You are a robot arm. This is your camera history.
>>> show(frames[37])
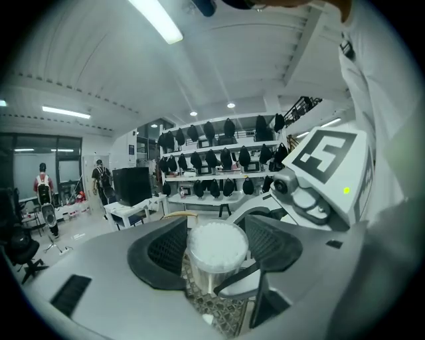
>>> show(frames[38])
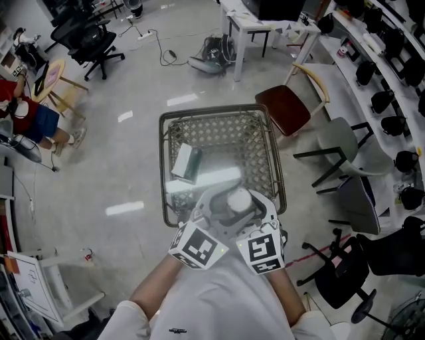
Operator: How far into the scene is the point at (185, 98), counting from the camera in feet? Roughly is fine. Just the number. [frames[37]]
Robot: 7
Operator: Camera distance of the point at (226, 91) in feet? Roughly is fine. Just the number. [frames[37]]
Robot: 6
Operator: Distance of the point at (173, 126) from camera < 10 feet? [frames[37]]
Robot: No.
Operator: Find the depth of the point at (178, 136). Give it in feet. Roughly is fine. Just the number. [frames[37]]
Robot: 5
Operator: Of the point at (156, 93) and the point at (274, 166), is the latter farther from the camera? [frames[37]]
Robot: No.
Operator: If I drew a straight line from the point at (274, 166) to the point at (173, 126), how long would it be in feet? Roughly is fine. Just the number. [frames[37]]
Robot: 24
